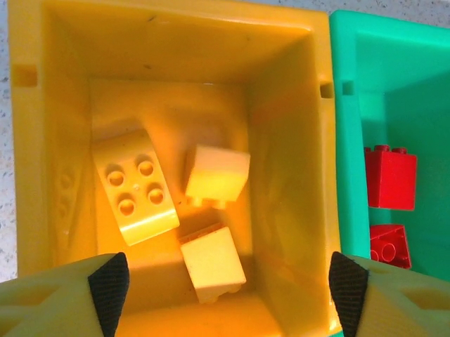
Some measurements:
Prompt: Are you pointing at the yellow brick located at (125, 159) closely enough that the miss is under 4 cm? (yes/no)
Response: no

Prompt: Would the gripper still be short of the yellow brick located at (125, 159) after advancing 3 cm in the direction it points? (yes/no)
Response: yes

